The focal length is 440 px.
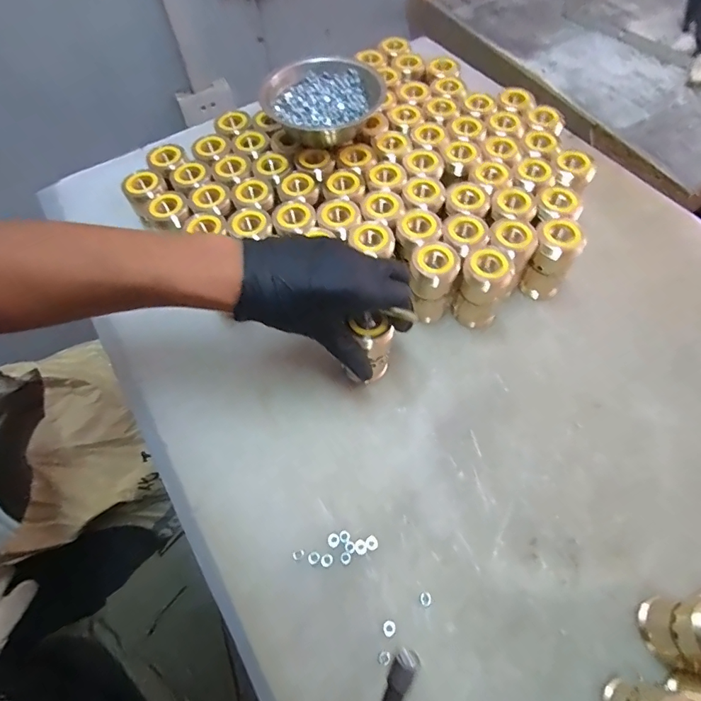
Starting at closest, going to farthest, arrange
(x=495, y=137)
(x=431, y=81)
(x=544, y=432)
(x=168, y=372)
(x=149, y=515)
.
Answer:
(x=544, y=432), (x=168, y=372), (x=495, y=137), (x=431, y=81), (x=149, y=515)

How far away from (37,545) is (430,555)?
18.68 inches

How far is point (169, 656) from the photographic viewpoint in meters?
0.418

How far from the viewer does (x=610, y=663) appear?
0.972 ft

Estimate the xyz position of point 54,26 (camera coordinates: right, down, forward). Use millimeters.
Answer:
(-301, -330, 449)

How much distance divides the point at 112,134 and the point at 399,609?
730 millimetres

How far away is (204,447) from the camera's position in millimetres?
388

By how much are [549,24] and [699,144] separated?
335 millimetres

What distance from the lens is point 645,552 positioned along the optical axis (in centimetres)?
32.6

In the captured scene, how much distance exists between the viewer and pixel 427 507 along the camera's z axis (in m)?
0.346

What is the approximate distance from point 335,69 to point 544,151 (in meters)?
0.244

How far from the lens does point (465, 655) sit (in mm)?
296

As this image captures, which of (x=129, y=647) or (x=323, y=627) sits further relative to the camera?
(x=129, y=647)

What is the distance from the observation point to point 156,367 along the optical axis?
0.422 metres

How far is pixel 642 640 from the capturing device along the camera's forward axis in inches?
12.18

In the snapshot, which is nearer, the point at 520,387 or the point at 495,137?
the point at 520,387

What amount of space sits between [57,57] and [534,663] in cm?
71.8

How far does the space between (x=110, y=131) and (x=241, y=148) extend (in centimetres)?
31.7

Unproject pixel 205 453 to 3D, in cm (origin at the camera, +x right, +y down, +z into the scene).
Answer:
(-12.6, 9.0, 38.5)

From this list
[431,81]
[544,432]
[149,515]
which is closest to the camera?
[544,432]

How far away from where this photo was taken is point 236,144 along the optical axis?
475 mm

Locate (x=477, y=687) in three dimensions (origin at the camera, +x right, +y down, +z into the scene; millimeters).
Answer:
(83, 219, 287)

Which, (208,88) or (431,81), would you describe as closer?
(431,81)
